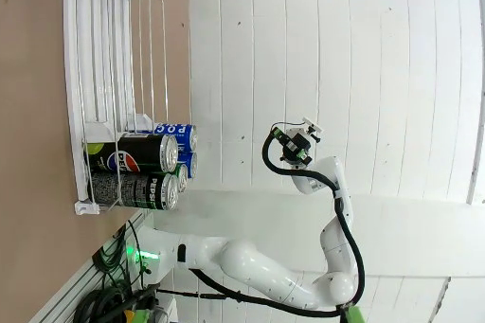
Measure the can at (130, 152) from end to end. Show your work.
Real size ~ 13.5 cm
Edge pixels: (87, 152), (177, 152)
Size in the image = 177 - 87 = 90 px
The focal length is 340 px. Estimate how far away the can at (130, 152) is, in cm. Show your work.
Depth = focal length * real size / size in the image = 340 * 13.5 / 90 = 51.0 cm
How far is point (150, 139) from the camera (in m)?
0.48
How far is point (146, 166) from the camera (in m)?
0.48
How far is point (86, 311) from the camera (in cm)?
79.7
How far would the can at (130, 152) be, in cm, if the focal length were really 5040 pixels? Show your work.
Depth = focal length * real size / size in the image = 5040 * 13.5 / 90 = 756.0 cm
